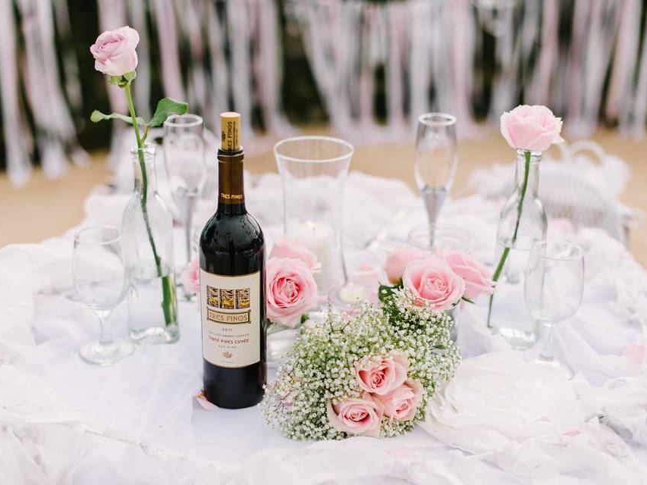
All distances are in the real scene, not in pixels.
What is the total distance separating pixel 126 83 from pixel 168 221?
249 millimetres

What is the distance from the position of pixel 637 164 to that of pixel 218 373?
12.6ft

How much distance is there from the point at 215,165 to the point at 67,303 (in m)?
0.40

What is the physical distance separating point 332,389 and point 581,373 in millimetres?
461

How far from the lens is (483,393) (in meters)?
1.07

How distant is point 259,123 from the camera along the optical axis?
470cm

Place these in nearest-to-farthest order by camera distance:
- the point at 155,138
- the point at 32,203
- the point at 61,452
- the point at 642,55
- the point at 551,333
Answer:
the point at 61,452, the point at 551,333, the point at 155,138, the point at 32,203, the point at 642,55

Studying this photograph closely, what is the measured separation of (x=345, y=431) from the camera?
991 mm

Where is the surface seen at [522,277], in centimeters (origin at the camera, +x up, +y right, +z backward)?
(-6, 34, -127)

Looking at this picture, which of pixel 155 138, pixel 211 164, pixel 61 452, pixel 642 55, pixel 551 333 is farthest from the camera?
pixel 642 55

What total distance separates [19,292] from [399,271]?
66cm

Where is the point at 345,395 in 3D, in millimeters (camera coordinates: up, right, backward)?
(-203, 29, -974)

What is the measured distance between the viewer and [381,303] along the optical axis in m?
1.11

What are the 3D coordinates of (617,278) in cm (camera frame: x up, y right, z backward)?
(-7, 58, -146)

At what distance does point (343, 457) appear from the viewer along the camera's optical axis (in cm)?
94

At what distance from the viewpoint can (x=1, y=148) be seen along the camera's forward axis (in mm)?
4058

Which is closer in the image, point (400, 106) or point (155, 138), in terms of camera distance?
point (155, 138)

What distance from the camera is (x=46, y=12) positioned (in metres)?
3.68

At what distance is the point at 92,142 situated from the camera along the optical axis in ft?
14.3

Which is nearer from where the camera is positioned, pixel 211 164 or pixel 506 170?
pixel 211 164

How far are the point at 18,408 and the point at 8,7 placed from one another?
3.16 m

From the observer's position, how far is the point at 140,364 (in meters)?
1.19
